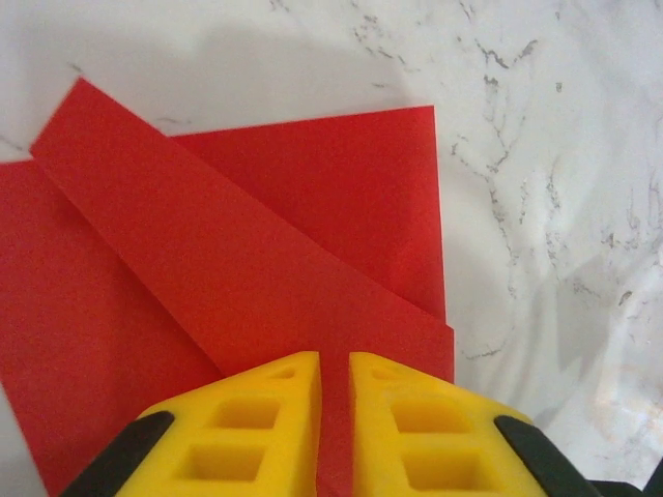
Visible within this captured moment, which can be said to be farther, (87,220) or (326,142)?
(326,142)

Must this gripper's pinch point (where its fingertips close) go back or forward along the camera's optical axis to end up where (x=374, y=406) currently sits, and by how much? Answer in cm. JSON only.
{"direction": "back", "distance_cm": 3.0}

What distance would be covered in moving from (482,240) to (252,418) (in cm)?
8.7

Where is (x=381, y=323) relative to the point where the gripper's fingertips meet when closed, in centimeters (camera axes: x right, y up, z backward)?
(1.2, 1.0, -0.6)

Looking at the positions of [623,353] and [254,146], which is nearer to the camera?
[254,146]

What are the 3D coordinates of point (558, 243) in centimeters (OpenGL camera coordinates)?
(8.8, 0.1, -15.4)

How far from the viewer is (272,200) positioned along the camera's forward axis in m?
0.080

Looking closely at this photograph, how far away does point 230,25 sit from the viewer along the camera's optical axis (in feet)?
0.233

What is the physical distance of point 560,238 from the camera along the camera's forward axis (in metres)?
0.155

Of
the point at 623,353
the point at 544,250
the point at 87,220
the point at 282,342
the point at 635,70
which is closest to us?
the point at 87,220

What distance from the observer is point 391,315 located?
103mm

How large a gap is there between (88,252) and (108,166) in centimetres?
1.4

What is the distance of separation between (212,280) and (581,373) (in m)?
0.187

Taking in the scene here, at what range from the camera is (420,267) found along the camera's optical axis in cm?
10.8

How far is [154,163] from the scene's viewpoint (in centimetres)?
6.4

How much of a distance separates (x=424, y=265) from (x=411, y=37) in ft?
0.186

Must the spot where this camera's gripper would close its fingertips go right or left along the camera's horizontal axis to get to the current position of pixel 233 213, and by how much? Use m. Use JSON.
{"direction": "left", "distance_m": 0.018}

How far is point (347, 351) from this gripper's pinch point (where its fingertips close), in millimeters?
6

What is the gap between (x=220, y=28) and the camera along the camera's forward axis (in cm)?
7.0

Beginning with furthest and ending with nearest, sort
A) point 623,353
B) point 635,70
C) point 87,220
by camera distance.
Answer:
point 623,353 > point 635,70 > point 87,220

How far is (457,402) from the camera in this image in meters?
0.067

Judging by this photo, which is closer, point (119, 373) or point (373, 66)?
point (119, 373)

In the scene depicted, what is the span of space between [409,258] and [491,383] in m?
0.068

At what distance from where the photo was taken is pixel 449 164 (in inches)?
4.35

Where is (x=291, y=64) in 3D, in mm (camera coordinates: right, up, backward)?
(-8, 36, -79)

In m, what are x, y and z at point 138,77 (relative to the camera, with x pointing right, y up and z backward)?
(-0.031, 0.027, -0.064)
